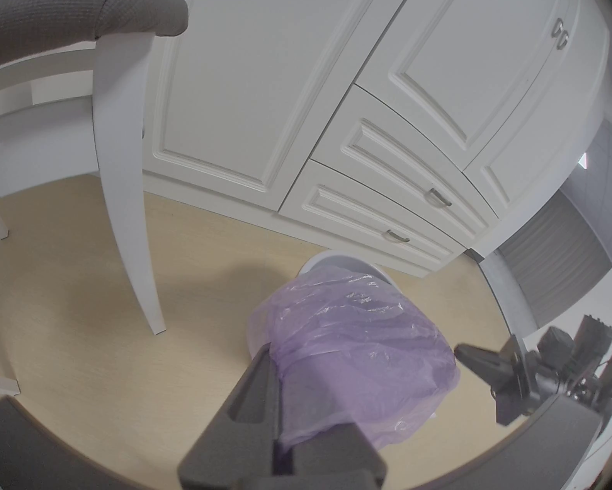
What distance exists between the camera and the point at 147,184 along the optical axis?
43.2cm

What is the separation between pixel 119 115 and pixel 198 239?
17.68 inches

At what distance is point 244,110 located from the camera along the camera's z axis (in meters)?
0.336

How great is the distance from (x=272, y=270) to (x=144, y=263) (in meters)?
0.390

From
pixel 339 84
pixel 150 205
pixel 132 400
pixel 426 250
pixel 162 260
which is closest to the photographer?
pixel 132 400

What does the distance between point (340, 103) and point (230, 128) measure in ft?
0.762

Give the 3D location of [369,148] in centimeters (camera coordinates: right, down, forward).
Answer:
(14.8, -21.6, 42.1)

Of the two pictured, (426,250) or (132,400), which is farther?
(426,250)

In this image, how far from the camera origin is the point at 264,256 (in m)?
0.540

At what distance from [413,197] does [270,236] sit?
435 mm

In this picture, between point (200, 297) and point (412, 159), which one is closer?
point (200, 297)

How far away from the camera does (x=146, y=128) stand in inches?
12.55

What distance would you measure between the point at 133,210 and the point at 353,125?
41.9 centimetres

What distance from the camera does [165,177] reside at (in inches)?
16.77

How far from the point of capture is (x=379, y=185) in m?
0.498

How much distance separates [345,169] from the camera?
1.512 feet

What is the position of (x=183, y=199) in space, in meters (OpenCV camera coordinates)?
(-0.339, -0.128, 0.488)

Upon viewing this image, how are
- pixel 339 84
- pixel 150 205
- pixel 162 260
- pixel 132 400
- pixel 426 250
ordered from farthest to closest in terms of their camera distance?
pixel 426 250 > pixel 150 205 > pixel 162 260 > pixel 339 84 > pixel 132 400

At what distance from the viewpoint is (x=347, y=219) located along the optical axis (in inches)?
23.14

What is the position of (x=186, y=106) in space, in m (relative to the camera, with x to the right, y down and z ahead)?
(-0.234, -0.282, 0.308)

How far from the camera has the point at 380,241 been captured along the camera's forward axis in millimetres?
671

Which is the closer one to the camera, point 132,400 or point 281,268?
point 132,400

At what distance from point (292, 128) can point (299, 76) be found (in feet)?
0.339
